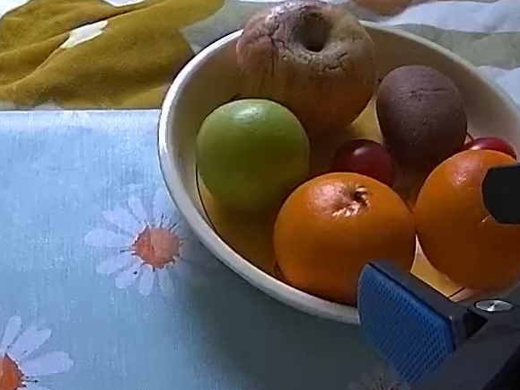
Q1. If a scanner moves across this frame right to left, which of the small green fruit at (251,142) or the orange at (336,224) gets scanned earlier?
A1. the orange

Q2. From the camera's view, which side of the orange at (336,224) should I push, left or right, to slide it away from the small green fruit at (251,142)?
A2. left

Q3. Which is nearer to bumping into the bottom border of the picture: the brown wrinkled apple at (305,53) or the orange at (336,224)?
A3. the orange

